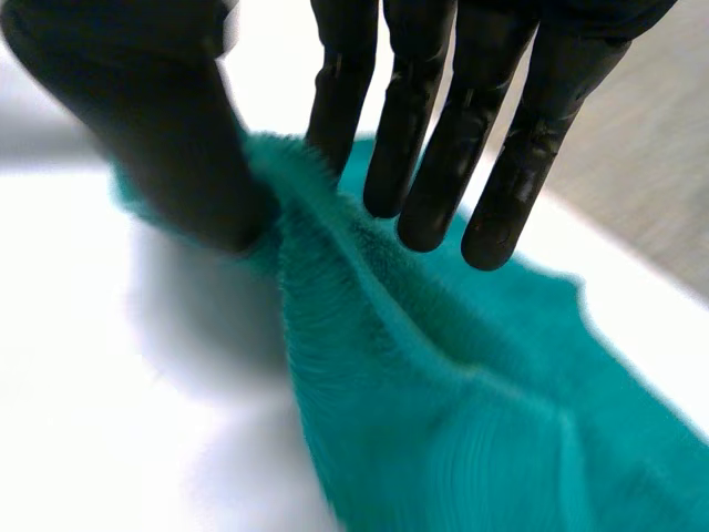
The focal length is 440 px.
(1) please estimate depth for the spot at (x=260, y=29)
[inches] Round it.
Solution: Roughly 28 inches
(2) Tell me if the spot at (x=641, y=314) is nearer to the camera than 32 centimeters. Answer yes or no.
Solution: No
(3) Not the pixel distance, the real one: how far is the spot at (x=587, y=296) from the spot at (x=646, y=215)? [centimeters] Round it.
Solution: Roughly 26 centimeters
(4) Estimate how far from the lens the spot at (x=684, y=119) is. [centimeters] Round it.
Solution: Roughly 59 centimeters
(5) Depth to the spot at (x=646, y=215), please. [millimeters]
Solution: Roughly 631 millimeters
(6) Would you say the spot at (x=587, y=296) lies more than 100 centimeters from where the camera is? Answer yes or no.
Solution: No
